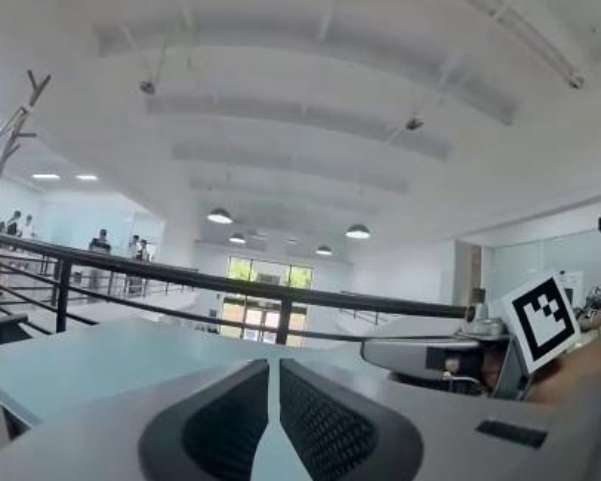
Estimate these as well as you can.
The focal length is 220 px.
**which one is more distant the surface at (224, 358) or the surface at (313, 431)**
the surface at (224, 358)

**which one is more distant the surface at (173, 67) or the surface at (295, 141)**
the surface at (295, 141)

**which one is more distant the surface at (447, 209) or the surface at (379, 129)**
the surface at (447, 209)

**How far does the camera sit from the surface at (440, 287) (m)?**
4.4 meters

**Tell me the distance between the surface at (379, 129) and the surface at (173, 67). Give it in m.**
3.5 meters

